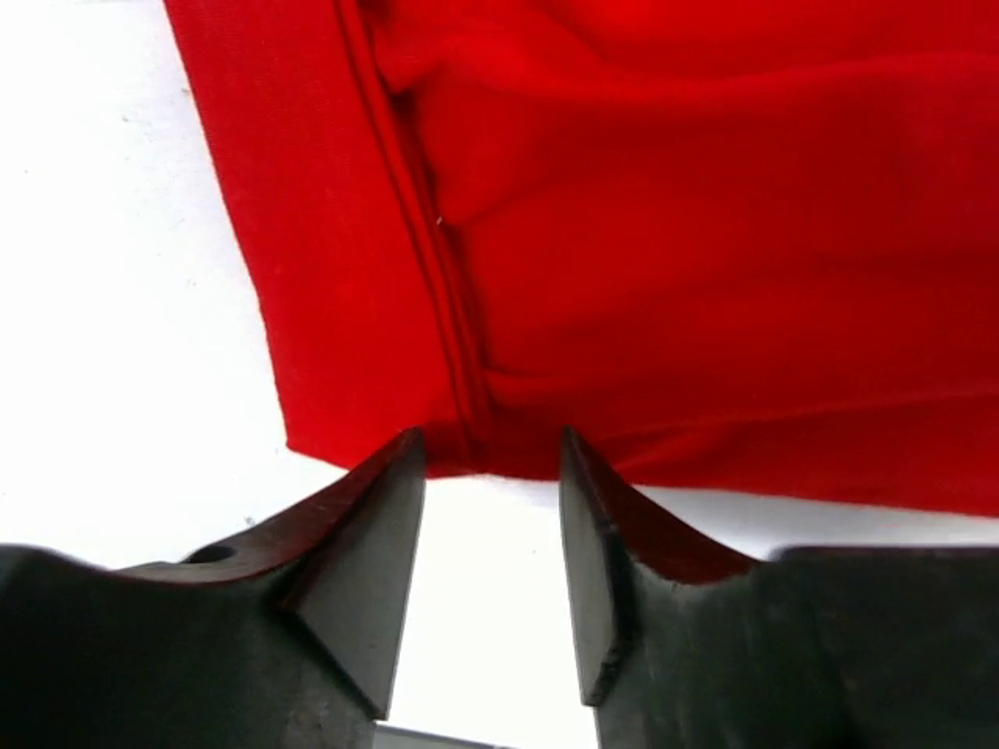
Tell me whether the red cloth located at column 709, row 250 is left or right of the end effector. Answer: Pretty sure it's right.
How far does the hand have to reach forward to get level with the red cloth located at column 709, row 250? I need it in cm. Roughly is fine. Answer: 2 cm in the pointing direction.
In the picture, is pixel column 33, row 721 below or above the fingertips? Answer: Pixel column 33, row 721 appears below the fingertips in the picture.
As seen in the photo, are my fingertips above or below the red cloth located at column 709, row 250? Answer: The fingertips appear below the red cloth located at column 709, row 250 in the photo.
